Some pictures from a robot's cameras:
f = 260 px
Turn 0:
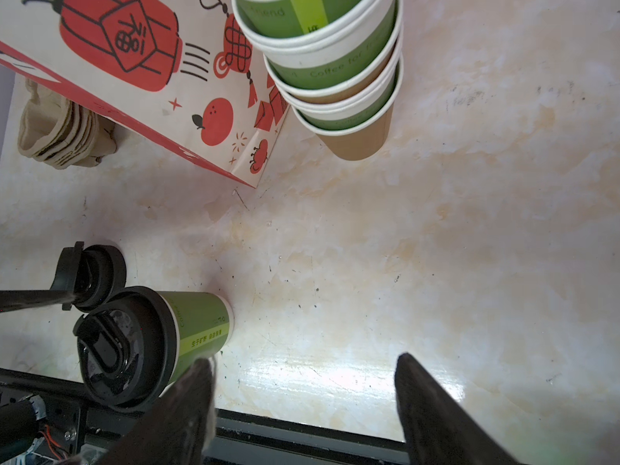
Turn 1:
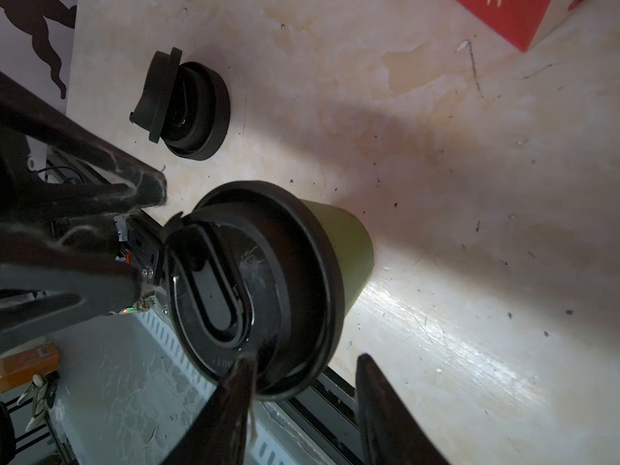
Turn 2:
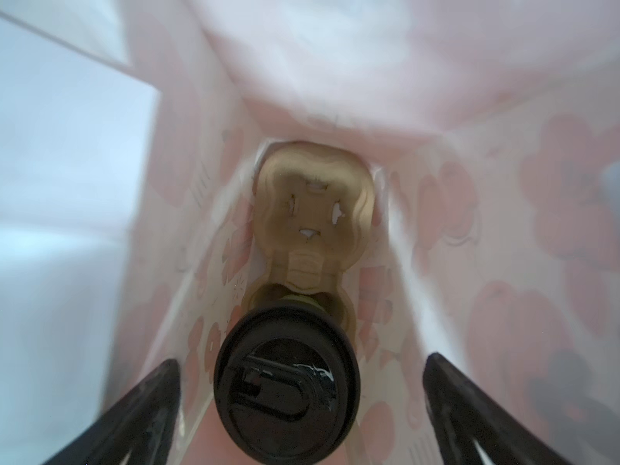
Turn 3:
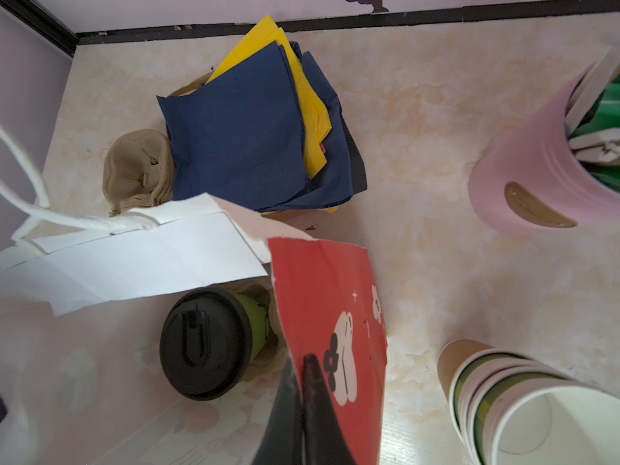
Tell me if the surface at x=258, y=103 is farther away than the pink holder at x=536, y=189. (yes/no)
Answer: Yes
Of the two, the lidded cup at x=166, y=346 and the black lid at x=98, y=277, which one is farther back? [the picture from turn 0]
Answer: The black lid
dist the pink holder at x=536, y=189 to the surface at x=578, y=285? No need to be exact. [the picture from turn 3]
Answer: 16 cm
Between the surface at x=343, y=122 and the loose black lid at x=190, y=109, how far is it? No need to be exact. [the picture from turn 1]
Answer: 15 cm
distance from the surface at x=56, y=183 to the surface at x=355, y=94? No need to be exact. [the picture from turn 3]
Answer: 55 cm
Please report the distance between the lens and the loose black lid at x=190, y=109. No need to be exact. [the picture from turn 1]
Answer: 24 cm
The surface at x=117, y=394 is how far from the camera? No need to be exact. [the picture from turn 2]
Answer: 10 cm
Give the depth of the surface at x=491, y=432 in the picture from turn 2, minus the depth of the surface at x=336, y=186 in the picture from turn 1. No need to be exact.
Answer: -14 cm
